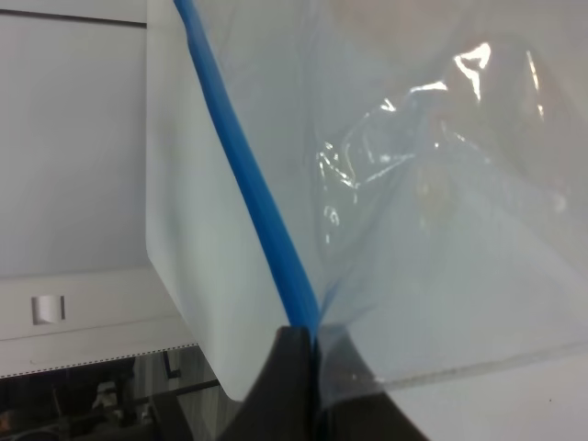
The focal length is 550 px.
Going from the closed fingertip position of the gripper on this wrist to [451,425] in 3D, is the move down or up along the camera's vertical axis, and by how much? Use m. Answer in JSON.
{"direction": "down", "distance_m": 0.070}

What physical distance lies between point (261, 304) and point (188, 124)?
246 millimetres

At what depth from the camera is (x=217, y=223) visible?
547 millimetres

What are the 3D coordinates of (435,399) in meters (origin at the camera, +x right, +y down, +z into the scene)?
(0.074, 0.091, 0.290)

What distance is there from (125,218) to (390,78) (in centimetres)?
66.1

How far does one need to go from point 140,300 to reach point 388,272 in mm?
1196

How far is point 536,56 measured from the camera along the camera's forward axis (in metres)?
0.242

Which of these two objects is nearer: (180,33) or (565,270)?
(565,270)

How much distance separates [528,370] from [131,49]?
29.23 inches

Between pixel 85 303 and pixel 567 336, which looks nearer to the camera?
pixel 567 336

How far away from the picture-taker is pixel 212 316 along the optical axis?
0.569 meters

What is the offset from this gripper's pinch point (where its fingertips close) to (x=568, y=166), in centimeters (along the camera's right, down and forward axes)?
(10.9, -5.4, 11.1)

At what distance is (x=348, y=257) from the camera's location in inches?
13.60

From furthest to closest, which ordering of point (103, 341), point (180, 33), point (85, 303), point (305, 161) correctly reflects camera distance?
point (85, 303) → point (180, 33) → point (305, 161) → point (103, 341)

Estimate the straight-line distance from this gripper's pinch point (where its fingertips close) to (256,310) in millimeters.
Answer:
358

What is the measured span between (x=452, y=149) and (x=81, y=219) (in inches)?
27.90

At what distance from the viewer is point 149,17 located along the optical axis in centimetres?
73.1

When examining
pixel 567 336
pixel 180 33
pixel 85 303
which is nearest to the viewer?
pixel 567 336

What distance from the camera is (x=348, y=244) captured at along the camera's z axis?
1.134ft

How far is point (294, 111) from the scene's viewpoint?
0.410m

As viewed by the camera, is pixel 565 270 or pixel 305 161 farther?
pixel 305 161

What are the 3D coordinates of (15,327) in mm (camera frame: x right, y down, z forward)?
(-645, 241, 1302)

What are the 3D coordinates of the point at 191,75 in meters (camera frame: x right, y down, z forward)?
(-0.107, -0.159, 0.595)

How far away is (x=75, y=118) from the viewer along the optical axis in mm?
771

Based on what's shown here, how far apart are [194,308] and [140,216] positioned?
324 millimetres

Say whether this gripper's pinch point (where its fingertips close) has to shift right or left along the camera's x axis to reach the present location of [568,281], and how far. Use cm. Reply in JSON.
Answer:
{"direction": "right", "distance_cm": 11.0}

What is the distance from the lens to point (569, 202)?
23.1 cm
